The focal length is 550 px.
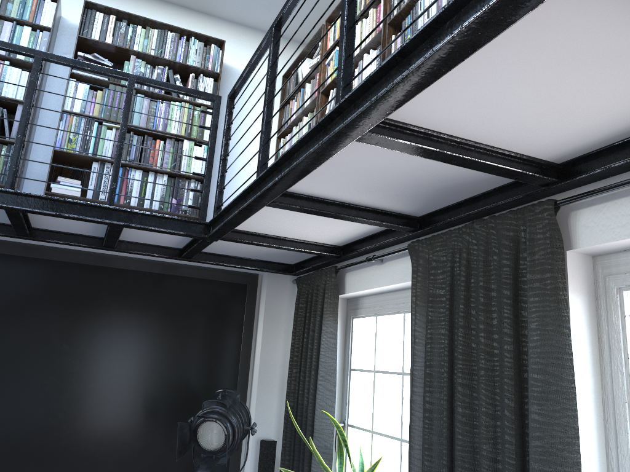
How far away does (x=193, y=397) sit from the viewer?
13.1 ft

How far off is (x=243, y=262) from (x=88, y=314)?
3.78ft

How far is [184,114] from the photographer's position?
4.02 m

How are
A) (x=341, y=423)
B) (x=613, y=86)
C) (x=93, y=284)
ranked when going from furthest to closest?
1. (x=93, y=284)
2. (x=341, y=423)
3. (x=613, y=86)

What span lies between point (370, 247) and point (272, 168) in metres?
1.14

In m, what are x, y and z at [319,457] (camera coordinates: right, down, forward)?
(0.02, 1.30, 2.92)

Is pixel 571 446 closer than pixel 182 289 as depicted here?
Yes

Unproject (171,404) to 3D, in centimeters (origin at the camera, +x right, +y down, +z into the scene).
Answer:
(-103, 137, 391)

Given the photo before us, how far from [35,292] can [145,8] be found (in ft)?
7.72

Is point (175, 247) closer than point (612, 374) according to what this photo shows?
No

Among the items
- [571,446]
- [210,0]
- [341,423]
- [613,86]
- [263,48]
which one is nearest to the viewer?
[613,86]

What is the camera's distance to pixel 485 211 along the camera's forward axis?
2310 mm

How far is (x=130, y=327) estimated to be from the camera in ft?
12.9

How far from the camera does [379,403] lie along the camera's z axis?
321 cm

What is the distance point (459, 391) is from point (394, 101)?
4.28ft

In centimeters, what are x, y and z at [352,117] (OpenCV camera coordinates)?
(10, -27, 154)

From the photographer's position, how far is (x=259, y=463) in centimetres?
376

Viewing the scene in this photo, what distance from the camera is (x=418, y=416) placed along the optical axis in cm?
241

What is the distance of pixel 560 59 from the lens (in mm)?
1322

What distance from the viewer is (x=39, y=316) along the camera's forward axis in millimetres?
3703

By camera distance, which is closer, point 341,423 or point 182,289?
point 341,423

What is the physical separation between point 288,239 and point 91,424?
6.12 ft

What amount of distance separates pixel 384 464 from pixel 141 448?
175 centimetres
